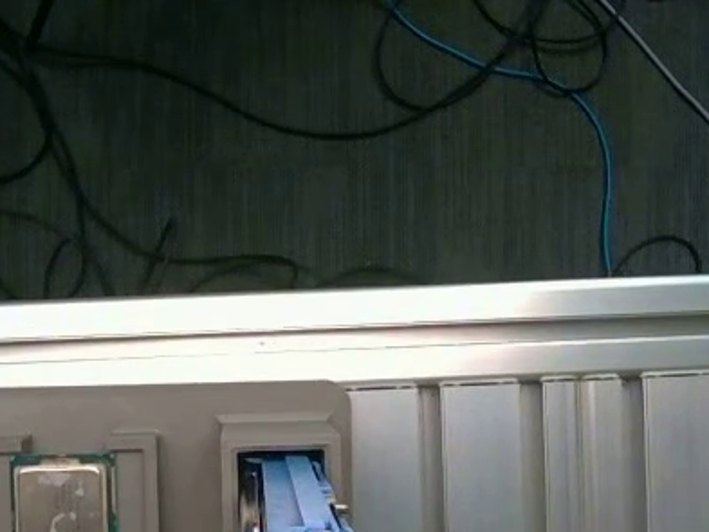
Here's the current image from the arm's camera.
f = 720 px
Q: Which is farther out, point [428, 62] or point [399, 386]?
A: point [428, 62]
Q: Which is farther out, point [684, 298] or point [524, 253]?
A: point [524, 253]
Q: Which is farther out, point [184, 359] or point [46, 98]?
A: point [46, 98]
Q: From the camera, how far is point [98, 172], in cm?
A: approx. 108.1 cm
Q: Estimate the real-world distance between point [524, 253] and point [684, 298]. [cm]
A: approx. 88.3 cm
Q: Could you tell me how far apart point [184, 359] and point [98, 172] really are, in cm?
A: approx. 90.1 cm
